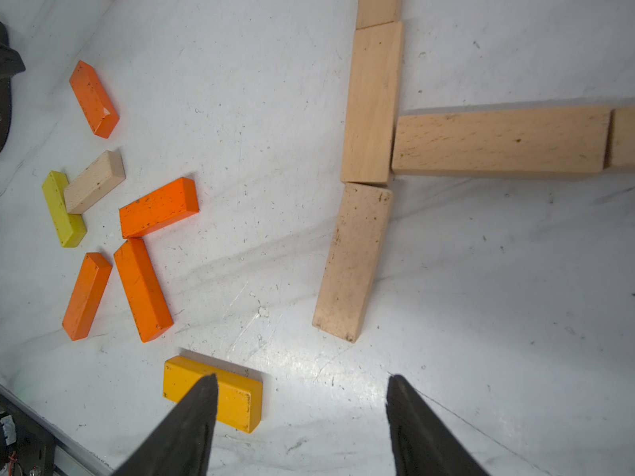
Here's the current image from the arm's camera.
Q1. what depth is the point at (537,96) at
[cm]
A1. Roughly 14.8 centimetres

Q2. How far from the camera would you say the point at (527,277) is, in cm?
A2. Roughly 14.6 centimetres

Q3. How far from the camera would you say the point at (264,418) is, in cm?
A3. Roughly 19.9 centimetres

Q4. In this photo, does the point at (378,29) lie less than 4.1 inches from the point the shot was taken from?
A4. Nope

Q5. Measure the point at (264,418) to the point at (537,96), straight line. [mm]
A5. Roughly 256 millimetres

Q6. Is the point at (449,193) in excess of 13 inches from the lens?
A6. Nope

